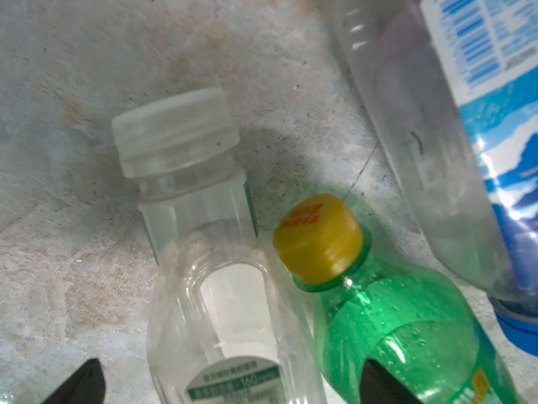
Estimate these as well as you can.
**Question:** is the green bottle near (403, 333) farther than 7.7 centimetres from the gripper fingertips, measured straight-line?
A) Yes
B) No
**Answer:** B

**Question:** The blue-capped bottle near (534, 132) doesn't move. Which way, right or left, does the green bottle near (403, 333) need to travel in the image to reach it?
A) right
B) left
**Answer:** A

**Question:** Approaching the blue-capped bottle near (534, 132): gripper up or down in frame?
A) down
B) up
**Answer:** B

